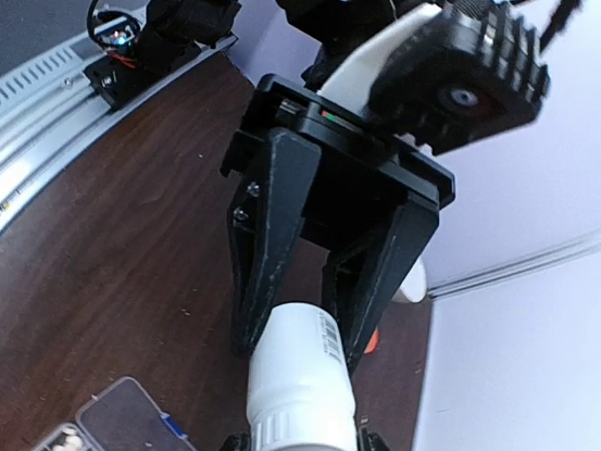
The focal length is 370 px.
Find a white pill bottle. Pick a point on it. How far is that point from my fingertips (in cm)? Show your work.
Where the fingertips would meet: at (304, 449), depth: about 9.2 cm
White pill bottle: at (301, 406), depth: about 8.7 cm
Ahead = object depth - fingertip depth = 8.7 - 9.2 = -0.5 cm
Right of the fingertips: about -0.1 cm
Down from the fingertips: about -1.6 cm
Distance = sqrt(ahead^2 + right^2 + down^2) = sqrt((-0.5)^2 + (-0.1)^2 + (-1.6)^2) = 1.7 cm
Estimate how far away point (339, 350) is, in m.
0.113
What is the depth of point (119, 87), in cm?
36.8
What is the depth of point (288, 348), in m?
0.107
